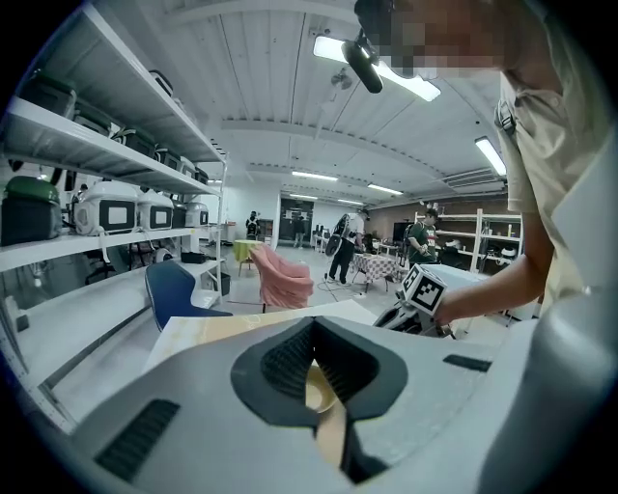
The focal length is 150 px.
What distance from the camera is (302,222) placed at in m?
5.346

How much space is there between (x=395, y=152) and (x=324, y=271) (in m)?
3.270

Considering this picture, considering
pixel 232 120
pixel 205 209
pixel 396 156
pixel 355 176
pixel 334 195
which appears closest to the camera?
pixel 205 209

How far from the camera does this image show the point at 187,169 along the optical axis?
107.1 centimetres

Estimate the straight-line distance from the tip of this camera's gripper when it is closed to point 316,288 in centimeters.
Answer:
278.2

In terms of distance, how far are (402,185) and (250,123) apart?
184.83 inches

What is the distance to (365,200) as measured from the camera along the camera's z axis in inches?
203.29

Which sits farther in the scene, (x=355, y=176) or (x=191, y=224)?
(x=355, y=176)

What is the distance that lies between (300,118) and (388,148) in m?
1.836

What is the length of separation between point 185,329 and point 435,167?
4629 mm

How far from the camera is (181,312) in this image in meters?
0.785

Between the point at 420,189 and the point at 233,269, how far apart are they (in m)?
6.062

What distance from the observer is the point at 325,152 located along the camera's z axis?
3127mm

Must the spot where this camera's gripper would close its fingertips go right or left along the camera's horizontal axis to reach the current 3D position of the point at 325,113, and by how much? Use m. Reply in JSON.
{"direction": "right", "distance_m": 0.232}

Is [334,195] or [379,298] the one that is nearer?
[379,298]

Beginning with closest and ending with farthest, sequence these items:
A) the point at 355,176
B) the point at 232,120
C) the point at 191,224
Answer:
the point at 191,224
the point at 232,120
the point at 355,176

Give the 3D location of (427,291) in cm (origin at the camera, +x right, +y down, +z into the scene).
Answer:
(21.7, 8.6, 22.3)

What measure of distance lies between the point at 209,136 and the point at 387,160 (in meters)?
3.661

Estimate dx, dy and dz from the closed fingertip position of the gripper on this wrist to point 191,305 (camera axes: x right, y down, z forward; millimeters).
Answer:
(-969, 430, 830)

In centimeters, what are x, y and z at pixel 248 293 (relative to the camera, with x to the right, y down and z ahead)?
(-101.6, 79.2, 222.8)

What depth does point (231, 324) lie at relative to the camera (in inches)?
17.33

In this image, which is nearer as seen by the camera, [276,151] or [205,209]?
[205,209]

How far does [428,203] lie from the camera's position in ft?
12.541

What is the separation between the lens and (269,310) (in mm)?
1748

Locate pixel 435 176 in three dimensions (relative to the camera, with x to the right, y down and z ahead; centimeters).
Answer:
(306.2, -172.1, 274.3)

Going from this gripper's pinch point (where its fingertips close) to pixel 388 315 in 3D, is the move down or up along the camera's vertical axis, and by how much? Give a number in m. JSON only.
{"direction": "down", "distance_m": 0.115}

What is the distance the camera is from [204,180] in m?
1.419
